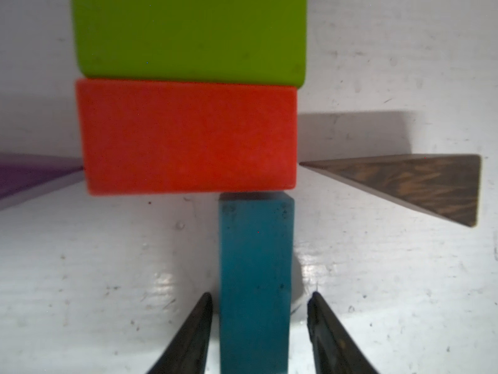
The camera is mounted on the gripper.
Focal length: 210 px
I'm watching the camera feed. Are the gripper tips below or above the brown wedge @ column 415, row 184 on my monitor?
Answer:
Below.
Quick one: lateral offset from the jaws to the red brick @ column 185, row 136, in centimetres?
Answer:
2.1 centimetres left.
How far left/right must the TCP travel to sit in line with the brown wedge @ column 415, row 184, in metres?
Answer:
0.053 metres right.
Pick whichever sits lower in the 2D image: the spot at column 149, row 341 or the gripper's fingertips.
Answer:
The spot at column 149, row 341.
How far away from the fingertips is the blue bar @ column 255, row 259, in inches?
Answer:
1.1 inches.
